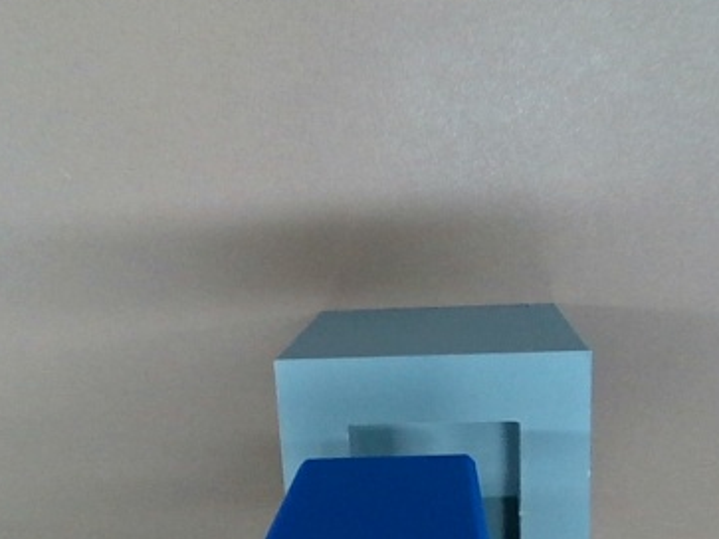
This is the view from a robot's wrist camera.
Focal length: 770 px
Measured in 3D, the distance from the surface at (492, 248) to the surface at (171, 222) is 4.8in.
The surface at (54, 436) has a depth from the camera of 12.5in.
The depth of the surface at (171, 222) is 11.8in.
